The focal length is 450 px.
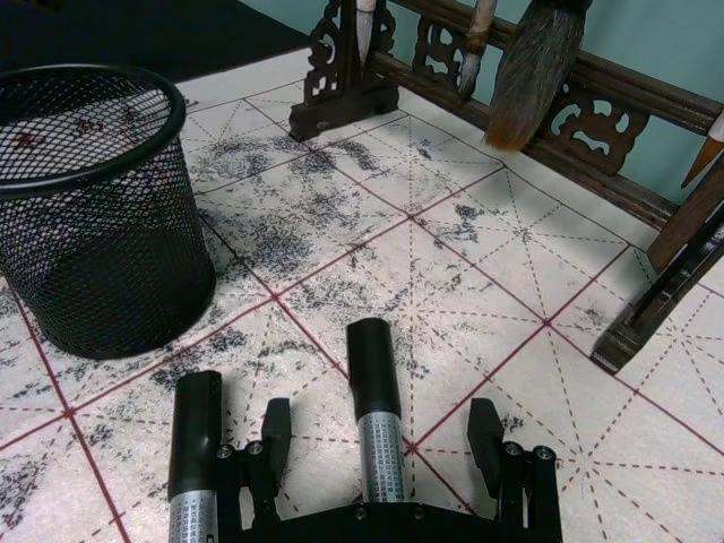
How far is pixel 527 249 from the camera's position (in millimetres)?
269

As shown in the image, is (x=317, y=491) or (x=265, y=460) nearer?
(x=265, y=460)

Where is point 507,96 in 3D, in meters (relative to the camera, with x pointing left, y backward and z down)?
(-0.071, -0.212, -0.084)

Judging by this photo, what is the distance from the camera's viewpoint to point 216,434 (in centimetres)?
16.2

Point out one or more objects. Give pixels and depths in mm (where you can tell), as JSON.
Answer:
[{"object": "water-based marker", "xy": [371, 367]}, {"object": "mat", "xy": [509, 295], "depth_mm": 241}]

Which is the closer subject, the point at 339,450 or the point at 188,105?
the point at 339,450

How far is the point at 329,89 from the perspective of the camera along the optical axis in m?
0.327

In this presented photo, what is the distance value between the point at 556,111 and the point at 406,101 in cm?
18.4

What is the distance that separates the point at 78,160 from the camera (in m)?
0.204

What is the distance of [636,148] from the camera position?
0.317 m

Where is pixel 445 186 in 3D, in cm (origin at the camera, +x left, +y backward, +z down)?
(-5.9, -30.5, -5.9)

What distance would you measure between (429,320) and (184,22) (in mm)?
450

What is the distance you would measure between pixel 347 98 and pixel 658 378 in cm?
26.9

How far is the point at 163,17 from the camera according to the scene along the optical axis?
1.583 ft

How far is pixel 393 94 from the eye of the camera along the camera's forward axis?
36.4cm

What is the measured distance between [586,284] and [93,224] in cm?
24.3

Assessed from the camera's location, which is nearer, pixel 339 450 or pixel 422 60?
pixel 339 450

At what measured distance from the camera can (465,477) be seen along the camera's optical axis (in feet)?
0.575
